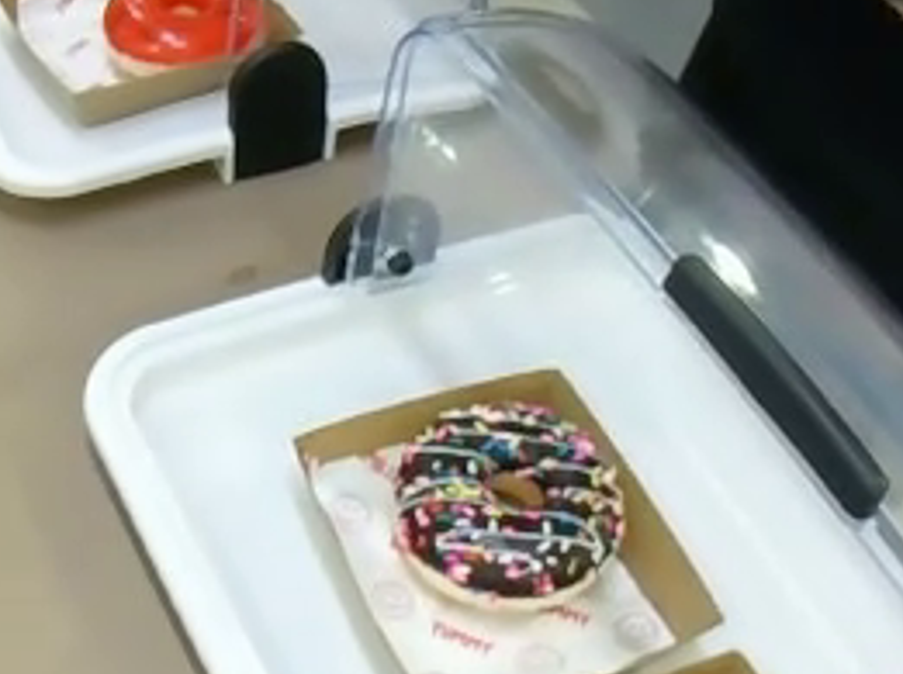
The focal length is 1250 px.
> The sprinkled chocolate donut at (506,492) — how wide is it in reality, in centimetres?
Roughly 9.1 cm.
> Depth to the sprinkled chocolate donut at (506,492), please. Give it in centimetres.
Roughly 50.0 cm.
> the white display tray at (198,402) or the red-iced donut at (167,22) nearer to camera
The white display tray.
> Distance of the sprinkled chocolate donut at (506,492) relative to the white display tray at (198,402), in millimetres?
Roughly 141 mm.
